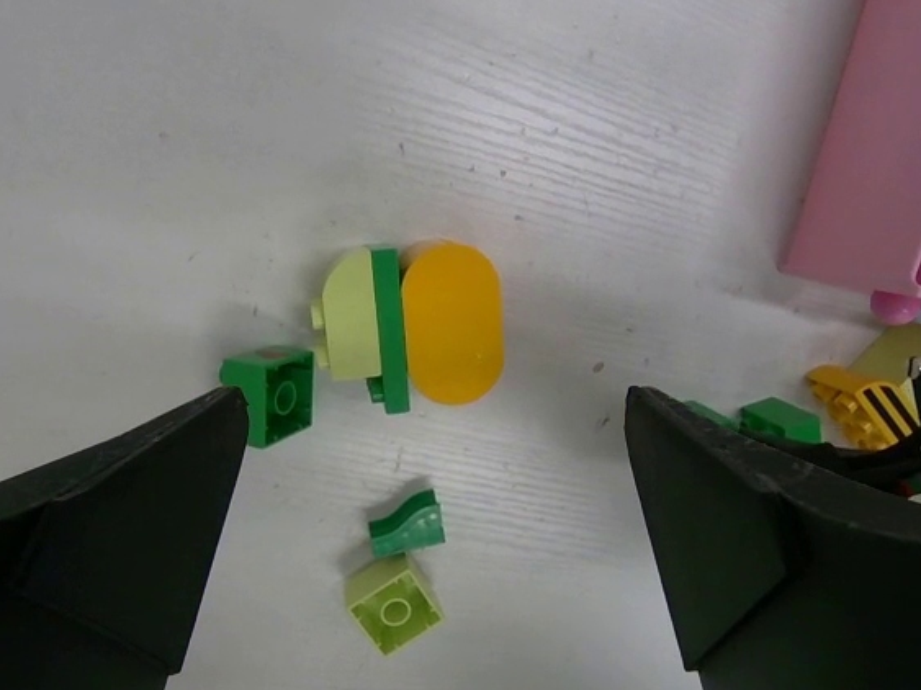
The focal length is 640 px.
Which should be considered closer to the gripper's fingertips, the pale yellow-green lego at (344, 311) or the pink container at (885, 229)? Return JSON.
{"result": "pale yellow-green lego"}

Can you tell me whether the rounded yellow lego at (449, 286) or the dark green curved lego at (413, 527) is farther from the gripper's fingertips? Return JSON.
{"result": "dark green curved lego"}

